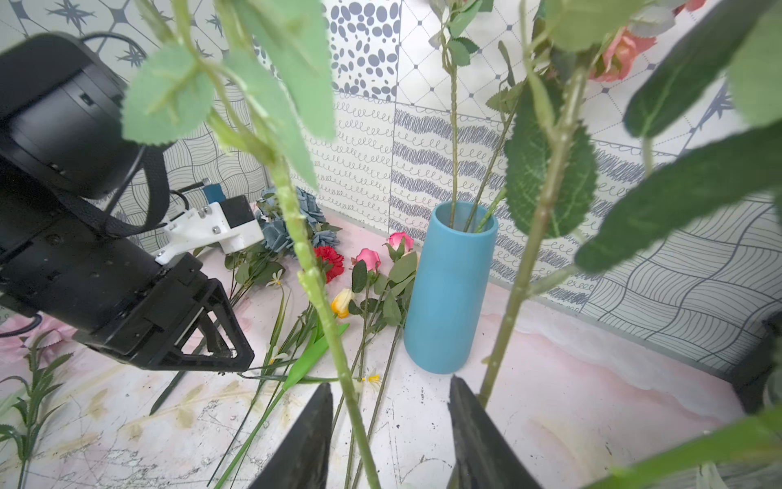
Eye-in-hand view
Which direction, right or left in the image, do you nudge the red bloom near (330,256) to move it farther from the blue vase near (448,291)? left
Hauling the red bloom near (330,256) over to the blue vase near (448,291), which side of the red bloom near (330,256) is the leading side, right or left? right
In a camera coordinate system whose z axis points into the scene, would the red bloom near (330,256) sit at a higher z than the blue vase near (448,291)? yes
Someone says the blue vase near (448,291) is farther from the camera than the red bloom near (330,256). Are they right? no
